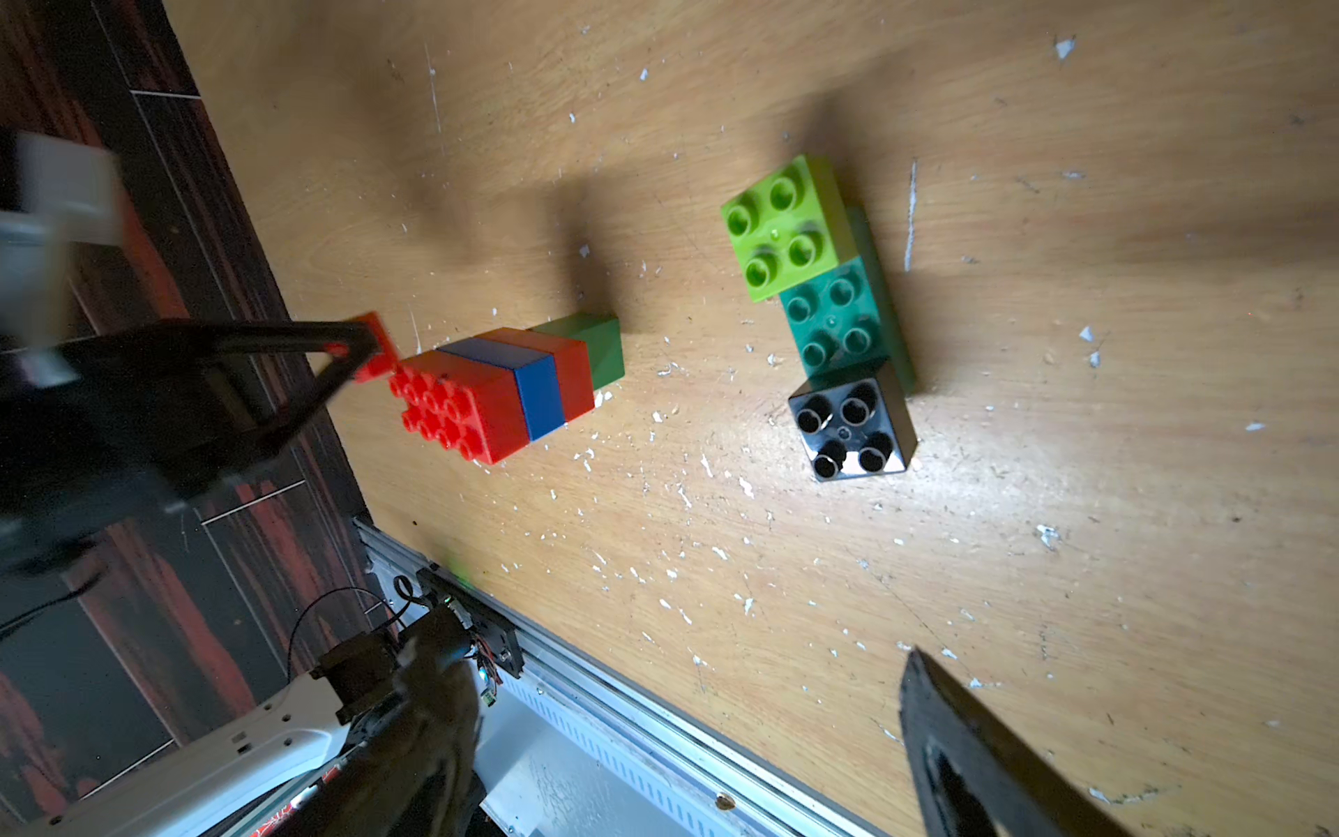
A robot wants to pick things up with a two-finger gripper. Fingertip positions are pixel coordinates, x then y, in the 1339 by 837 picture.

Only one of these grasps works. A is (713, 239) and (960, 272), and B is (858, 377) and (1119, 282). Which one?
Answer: A

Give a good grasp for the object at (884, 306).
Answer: [[778, 340], [919, 287]]

